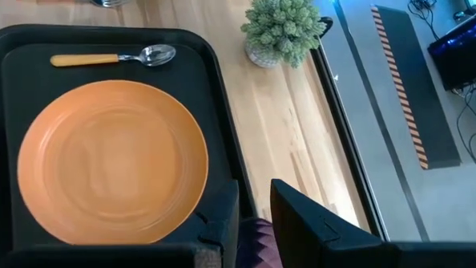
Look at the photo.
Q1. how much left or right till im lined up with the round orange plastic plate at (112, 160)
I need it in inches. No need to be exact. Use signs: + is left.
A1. +8

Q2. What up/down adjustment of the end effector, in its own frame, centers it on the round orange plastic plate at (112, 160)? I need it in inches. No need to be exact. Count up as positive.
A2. -4

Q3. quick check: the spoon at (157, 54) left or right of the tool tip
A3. left

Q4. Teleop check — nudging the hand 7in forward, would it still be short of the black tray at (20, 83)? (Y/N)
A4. Y

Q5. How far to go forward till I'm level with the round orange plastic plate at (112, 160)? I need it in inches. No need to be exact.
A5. 10

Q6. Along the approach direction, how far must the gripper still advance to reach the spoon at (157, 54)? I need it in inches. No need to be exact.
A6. 16

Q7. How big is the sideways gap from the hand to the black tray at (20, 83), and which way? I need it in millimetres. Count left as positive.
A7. +327

